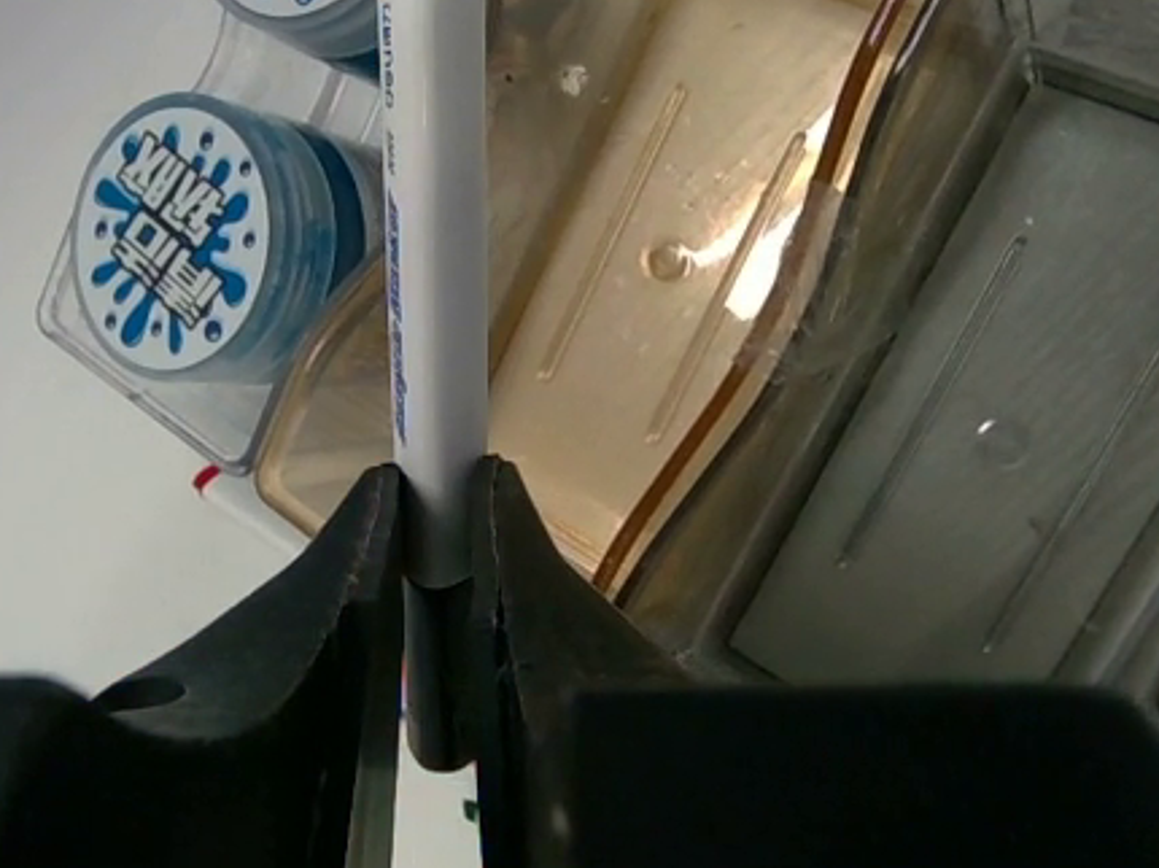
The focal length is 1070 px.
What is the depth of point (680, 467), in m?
0.196
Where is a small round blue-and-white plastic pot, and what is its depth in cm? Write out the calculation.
Position in the image: (222, 225)
Edge pixels: (180, 377), (258, 113)
Span in the image = √((258 - 180)² + (377 - 113)²) = 275 px
Actual span ≈ 5.9 cm
Depth = focal length · actual span / span in the image = 1070 · 5.9 / 275 = 23.0 cm
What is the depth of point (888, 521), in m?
0.226
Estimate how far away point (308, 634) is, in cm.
8.9
